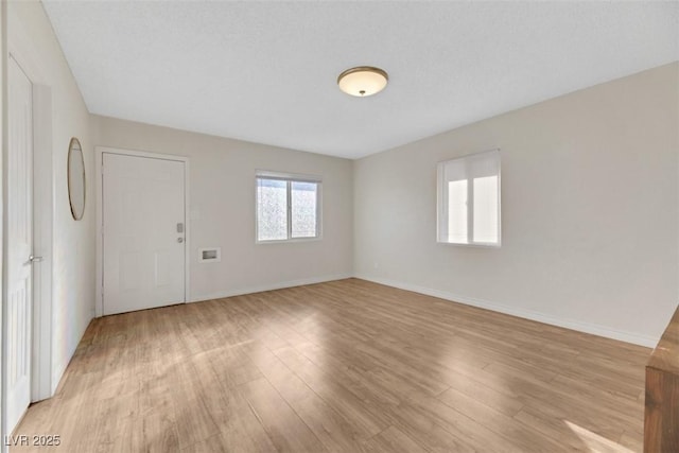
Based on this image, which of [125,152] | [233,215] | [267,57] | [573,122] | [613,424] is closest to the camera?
[613,424]

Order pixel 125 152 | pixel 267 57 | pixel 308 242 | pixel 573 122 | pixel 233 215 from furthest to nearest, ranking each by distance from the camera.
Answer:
pixel 308 242 → pixel 233 215 → pixel 125 152 → pixel 573 122 → pixel 267 57

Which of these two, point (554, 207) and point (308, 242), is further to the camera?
point (308, 242)

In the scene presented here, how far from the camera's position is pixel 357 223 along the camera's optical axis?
5.87m

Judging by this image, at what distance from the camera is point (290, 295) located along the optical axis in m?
4.39

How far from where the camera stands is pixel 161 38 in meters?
2.01

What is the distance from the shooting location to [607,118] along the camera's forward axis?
270 centimetres

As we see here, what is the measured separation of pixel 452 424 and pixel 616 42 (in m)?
3.02

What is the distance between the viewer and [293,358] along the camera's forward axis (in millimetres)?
2352

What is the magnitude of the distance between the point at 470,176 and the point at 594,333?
7.26 feet

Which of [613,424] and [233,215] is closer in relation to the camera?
[613,424]

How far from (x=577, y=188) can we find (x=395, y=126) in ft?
7.37

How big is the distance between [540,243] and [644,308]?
98 cm

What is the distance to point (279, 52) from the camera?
217 cm

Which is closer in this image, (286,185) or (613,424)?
(613,424)

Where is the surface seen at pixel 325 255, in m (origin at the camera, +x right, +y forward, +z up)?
(-0.29, 5.51, -0.58)

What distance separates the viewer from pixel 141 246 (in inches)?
143

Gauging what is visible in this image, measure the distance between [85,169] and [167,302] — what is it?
1.95 metres

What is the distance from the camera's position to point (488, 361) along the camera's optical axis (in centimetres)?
226

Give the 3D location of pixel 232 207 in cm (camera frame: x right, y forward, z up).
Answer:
(-173, 439, 31)

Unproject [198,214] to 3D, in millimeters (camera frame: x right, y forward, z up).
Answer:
(-2116, 4070, 176)

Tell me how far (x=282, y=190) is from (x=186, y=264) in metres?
2.00

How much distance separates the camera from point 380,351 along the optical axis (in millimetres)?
2459
